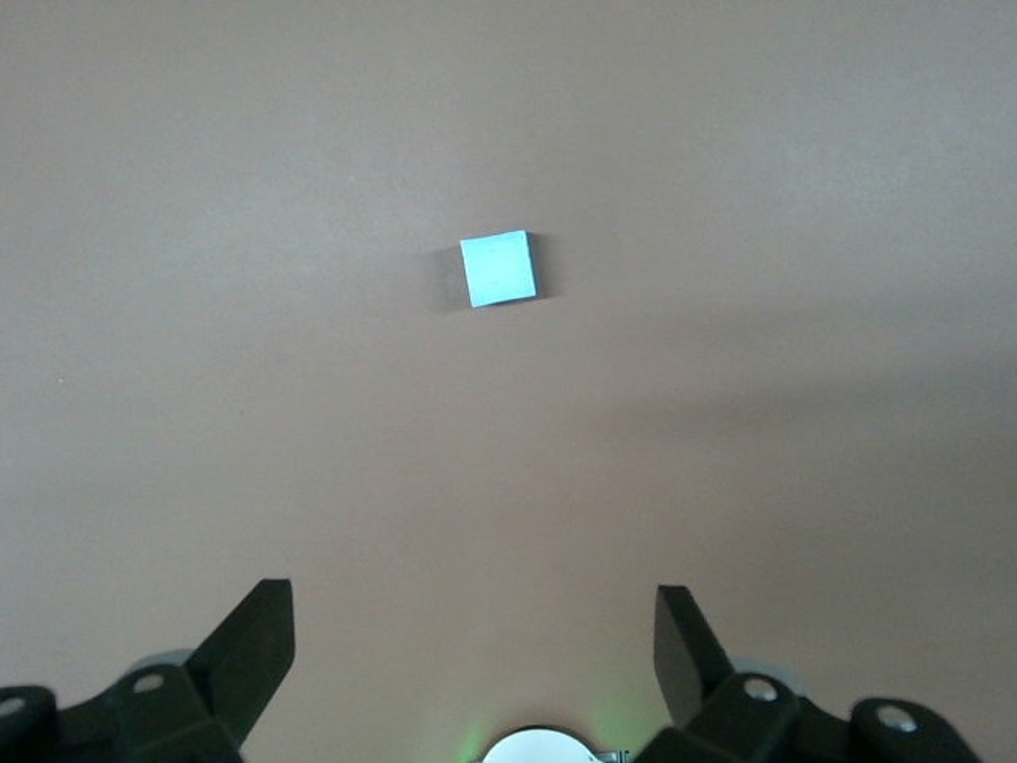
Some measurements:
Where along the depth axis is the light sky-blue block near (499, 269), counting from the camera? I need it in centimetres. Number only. 55.5
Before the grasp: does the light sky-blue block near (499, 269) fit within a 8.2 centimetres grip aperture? yes
